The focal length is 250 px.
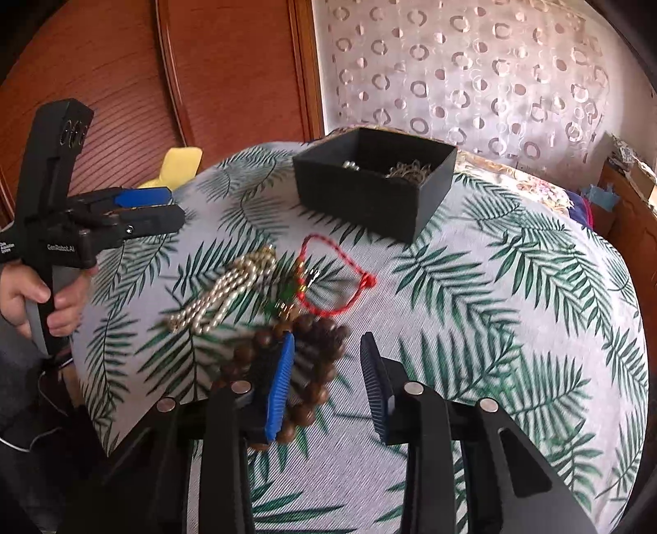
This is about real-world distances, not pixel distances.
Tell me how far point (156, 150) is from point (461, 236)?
956 mm

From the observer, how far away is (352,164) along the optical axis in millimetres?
288

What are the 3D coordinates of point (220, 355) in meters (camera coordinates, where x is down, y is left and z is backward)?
(0.052, 0.071, -0.152)

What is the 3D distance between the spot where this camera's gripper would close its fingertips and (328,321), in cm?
2.2

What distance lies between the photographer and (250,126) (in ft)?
3.096

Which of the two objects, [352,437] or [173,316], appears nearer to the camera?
[352,437]

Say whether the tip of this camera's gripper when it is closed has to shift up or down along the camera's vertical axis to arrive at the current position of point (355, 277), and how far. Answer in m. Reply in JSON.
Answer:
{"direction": "up", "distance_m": 0.036}

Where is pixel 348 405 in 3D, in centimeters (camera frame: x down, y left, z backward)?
(6.9, -1.1, -12.5)

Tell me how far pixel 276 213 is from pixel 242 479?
0.808 ft

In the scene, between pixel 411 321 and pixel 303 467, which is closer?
pixel 303 467

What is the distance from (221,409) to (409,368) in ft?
0.352

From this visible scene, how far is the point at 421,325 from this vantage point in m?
0.153

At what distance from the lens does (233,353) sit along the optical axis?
0.499ft

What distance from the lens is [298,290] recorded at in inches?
6.75

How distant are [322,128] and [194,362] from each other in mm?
2468

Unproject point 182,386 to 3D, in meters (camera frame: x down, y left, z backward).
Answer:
(0.073, 0.096, -0.137)

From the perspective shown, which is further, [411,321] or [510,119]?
[510,119]

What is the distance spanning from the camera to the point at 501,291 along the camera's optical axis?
161 millimetres

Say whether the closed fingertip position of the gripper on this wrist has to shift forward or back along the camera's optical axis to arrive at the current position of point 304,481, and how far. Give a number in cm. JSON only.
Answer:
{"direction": "back", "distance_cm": 3.2}

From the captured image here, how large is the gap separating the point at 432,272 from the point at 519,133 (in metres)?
1.993

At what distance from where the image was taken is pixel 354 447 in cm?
10.8

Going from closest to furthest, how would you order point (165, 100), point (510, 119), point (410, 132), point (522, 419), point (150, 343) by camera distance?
point (522, 419) → point (150, 343) → point (165, 100) → point (510, 119) → point (410, 132)

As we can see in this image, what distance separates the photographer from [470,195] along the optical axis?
0.835ft

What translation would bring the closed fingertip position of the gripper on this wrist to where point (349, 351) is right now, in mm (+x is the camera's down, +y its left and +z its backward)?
(8, -12, -17)

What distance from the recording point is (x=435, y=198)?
20.7 centimetres

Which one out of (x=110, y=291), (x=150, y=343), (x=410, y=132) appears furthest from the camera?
(x=410, y=132)
